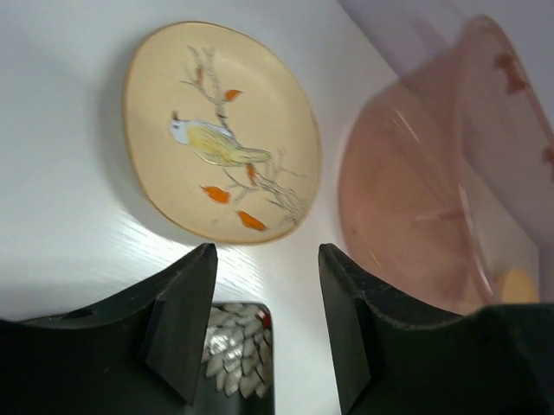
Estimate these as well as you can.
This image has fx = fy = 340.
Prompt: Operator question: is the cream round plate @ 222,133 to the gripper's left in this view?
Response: Yep.

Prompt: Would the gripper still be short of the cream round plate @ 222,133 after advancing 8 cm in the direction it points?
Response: Yep.

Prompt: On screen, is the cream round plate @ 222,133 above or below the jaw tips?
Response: Above.

